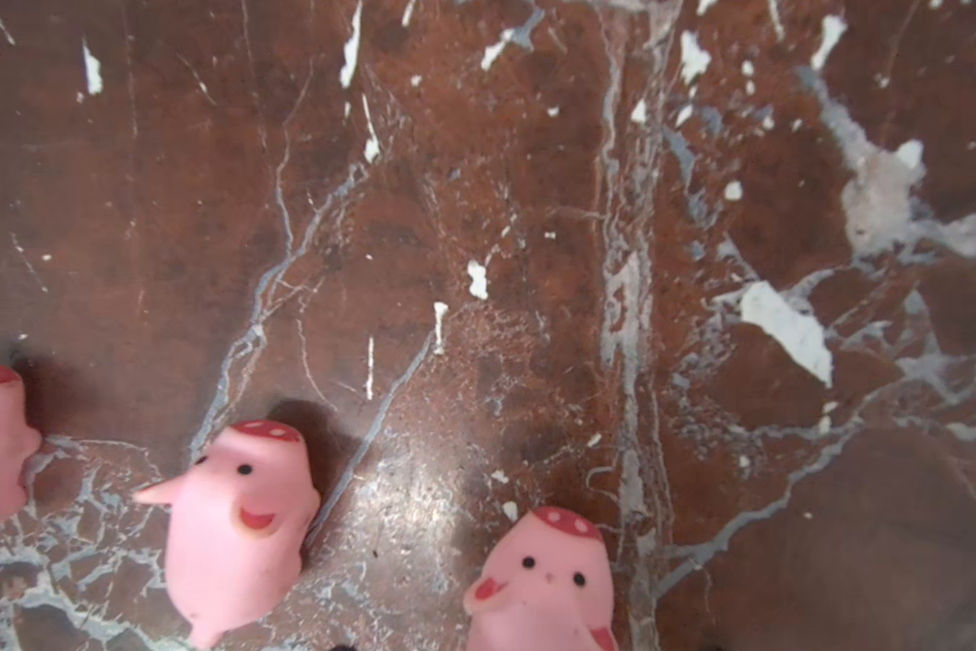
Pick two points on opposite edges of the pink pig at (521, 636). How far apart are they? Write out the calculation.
True size ≈ 3.1 cm
Edges: (468, 640), (610, 631)
Apparent size = √((610 − 468)² + (640 − 631)²) = 142 px
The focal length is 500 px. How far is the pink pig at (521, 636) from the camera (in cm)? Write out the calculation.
Depth = focal length × true size / apparent size = 500 × 3.1 / 142 = 10.9 cm
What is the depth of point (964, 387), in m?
0.111
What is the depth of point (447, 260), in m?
0.125
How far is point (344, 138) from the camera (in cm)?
12.6
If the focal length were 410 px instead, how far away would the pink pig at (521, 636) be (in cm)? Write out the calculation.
Depth = focal length × true size / apparent size = 410 × 3.1 / 142 = 9.0 cm
